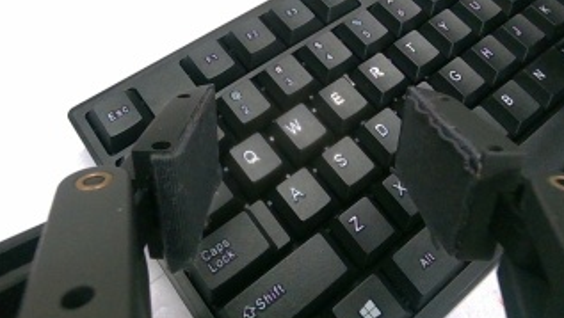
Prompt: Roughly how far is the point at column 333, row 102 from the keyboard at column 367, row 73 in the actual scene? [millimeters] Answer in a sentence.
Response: From the point at column 333, row 102 to the keyboard at column 367, row 73 it is 18 millimeters.

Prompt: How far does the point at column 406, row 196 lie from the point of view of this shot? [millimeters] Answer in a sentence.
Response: The camera is separated from the point at column 406, row 196 by 125 millimeters.

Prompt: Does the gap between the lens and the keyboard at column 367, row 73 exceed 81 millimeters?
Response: Yes

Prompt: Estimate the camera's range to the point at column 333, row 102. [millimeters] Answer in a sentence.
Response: From the look of it, the point at column 333, row 102 is 137 millimeters from the camera.

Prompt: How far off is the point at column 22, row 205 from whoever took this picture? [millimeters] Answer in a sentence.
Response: The point at column 22, row 205 has a depth from the camera of 137 millimeters.

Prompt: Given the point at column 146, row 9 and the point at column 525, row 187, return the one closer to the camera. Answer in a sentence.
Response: When the point at column 146, row 9 and the point at column 525, row 187 are compared by distance to the camera, the closer is the point at column 525, row 187.

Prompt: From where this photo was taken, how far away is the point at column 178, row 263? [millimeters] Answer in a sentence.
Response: The distance from the camera to the point at column 178, row 263 is 81 millimeters.

